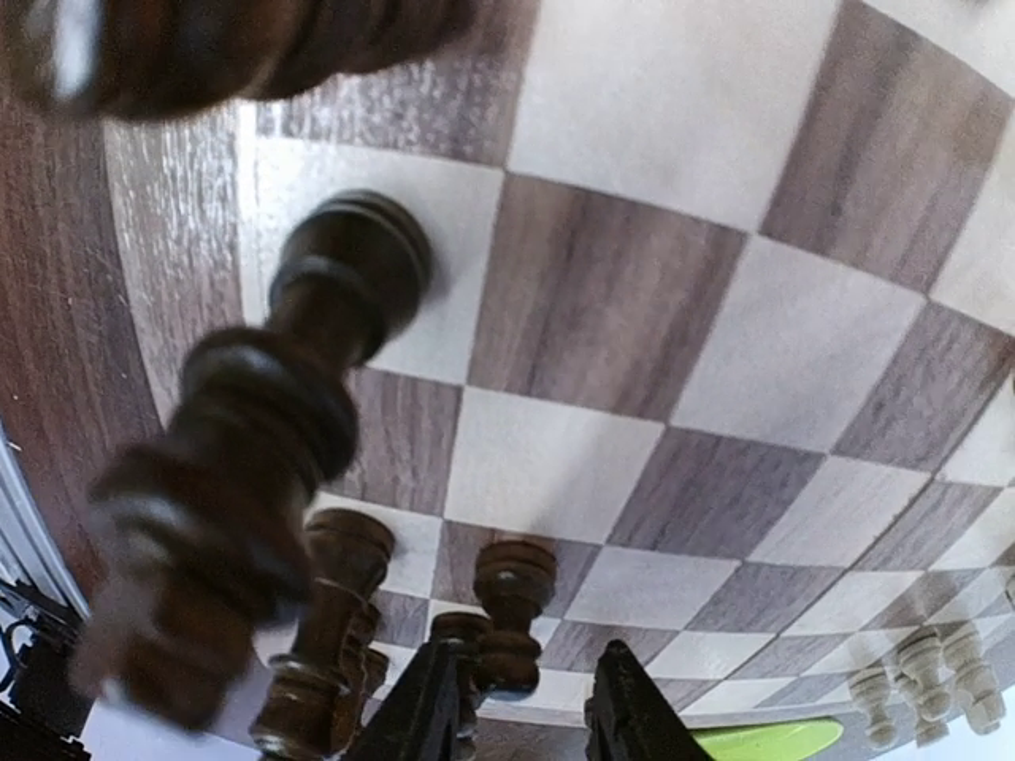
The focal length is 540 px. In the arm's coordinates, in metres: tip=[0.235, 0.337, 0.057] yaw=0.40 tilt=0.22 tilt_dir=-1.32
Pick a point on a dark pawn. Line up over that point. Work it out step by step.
Dark pawn: at (516, 571)
Going straight down, the gripper lands at: (526, 592)
Error right in the picture ≈ -0.002 m
Error up in the picture ≈ 0.017 m
Picture right, in the arm's axes = (cos(yaw), sin(yaw)) = (cos(0.40), sin(0.40)) = (0.921, 0.389)
Picture up, in the arm's axes = (-sin(yaw), cos(yaw)) = (-0.389, 0.921)
Move = error right × picture right + error up × picture up = -0.002 × (0.921, 0.389) + 0.017 × (-0.389, 0.921) = (-0.008, 0.015) m
Target = tip + move = (0.235, 0.337) + (-0.008, 0.015) = (0.227, 0.352) m
Length of the move = √((-0.008)² + 0.015²) = 0.017 m
Lined up before the move (within 0.02 m)? 0.017 < 0.02, so yes
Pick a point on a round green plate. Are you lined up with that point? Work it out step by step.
Round green plate: at (795, 741)
Going straight down, the gripper lands at: (526, 592)
Error right in the picture ≈ 0.162 m
Error up in the picture ≈ -0.227 m
Picture right, in the arm's axes = (cos(yaw), sin(yaw)) = (cos(0.40), sin(0.40)) = (0.921, 0.389)
Picture up, in the arm's axes = (-sin(yaw), cos(yaw)) = (-0.389, 0.921)
Move = error right × picture right + error up × picture up = 0.162 × (0.921, 0.389) + (-0.227) × (-0.389, 0.921) = (0.238, -0.146) m
Target = tip + move = (0.235, 0.337) + (0.238, -0.146) = (0.473, 0.191) m
Length of the move = √(0.238² + (-0.146)²) = 0.279 m
Lined up (within 0.02 m)? 0.279 ≥ 0.02, so no
